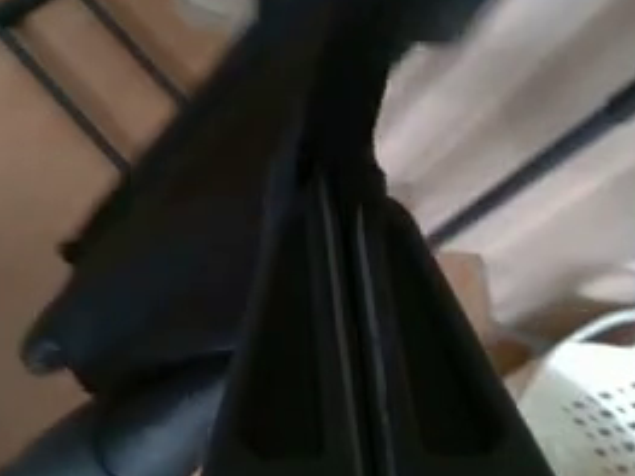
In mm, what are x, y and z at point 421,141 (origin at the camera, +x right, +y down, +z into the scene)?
(161, -153, 1255)

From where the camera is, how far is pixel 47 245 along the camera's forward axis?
118.0cm

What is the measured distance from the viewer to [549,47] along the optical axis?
3.390ft

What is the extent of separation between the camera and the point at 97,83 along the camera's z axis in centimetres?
128.8

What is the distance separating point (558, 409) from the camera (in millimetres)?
1315

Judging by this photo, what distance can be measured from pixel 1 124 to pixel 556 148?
34.40 inches

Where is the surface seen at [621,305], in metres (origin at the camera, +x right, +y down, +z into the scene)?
(0.466, 0.104, 1.233)

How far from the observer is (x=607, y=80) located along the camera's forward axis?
96.6 cm

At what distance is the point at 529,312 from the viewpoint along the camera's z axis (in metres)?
1.33

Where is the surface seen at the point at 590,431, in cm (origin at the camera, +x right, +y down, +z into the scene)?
(44.3, 31.6, 130.4)

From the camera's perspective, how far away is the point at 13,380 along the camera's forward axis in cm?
110.1

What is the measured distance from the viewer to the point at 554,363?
1.19 meters

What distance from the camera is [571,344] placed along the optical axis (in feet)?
3.55
